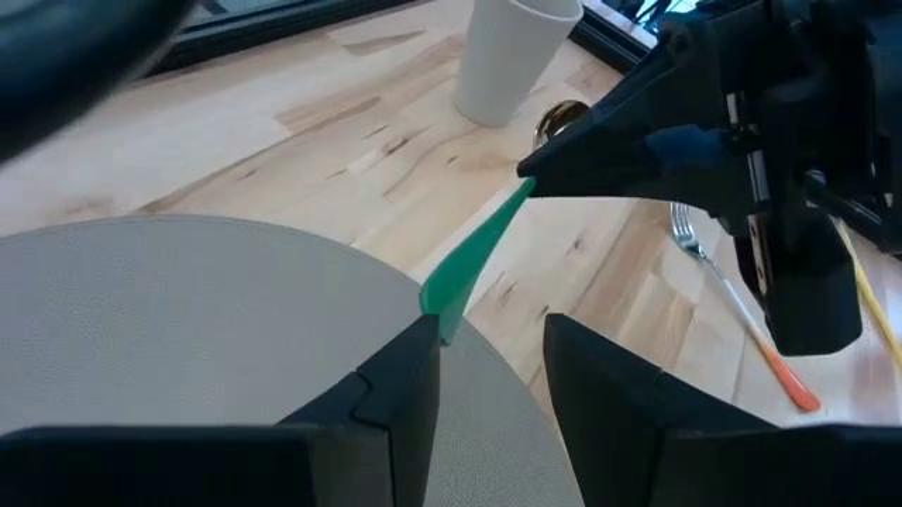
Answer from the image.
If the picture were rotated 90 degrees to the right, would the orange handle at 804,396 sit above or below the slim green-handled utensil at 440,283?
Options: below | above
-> below
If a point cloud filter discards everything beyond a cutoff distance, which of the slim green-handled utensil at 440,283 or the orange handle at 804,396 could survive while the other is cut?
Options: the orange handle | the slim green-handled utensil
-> the slim green-handled utensil
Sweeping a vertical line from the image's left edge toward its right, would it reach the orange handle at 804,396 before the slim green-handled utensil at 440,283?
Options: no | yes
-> no
